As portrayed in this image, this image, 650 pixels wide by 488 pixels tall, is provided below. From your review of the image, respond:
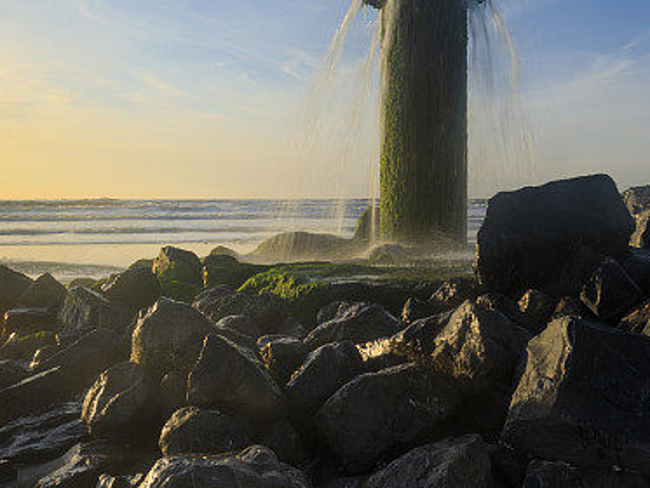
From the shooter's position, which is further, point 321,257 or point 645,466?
point 321,257

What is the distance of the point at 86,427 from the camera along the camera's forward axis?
3.95 meters

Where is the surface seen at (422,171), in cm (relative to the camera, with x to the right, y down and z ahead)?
(81, -60, 576)

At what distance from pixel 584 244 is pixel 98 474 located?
8.75 feet

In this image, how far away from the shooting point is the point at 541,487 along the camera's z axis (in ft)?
8.76

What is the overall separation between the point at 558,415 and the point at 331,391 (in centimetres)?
119

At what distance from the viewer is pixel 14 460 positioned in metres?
3.82

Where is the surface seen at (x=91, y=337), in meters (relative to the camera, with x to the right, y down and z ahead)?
(-1.38, 0.54, 4.74)

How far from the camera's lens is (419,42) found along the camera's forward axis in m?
5.57

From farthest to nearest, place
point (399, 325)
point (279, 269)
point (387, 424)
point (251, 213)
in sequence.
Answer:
point (251, 213), point (279, 269), point (399, 325), point (387, 424)

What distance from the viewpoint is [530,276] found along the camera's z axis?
4.07 meters

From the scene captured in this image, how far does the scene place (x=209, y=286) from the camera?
252 inches

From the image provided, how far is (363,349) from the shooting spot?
375 cm

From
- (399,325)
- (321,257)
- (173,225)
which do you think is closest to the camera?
(399,325)

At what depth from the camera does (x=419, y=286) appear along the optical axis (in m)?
4.62

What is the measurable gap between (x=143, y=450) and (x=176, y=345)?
0.48m

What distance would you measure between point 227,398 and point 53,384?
157cm

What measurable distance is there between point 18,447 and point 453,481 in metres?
2.34

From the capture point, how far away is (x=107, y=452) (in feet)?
11.5

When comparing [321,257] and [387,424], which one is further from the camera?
[321,257]

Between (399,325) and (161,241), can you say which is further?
(161,241)

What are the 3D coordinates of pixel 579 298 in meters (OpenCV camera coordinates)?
(1.36, 0.30, 3.68)

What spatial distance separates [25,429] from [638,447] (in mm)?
3088
